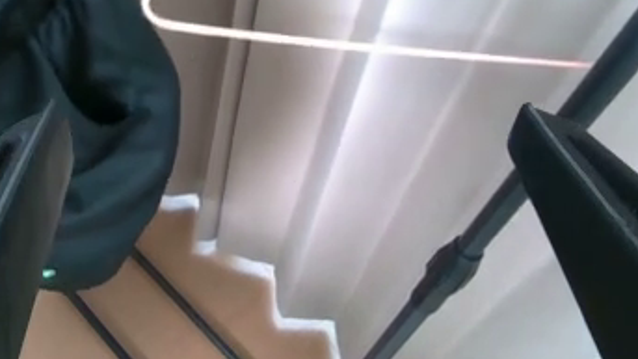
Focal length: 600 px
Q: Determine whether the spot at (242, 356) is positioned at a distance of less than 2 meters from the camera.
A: Yep
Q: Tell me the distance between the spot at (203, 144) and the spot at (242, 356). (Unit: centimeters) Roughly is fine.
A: 46 centimeters
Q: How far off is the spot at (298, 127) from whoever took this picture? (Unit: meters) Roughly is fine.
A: 1.01 meters
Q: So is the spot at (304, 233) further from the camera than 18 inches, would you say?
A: Yep
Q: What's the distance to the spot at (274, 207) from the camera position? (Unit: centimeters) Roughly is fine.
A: 119 centimeters
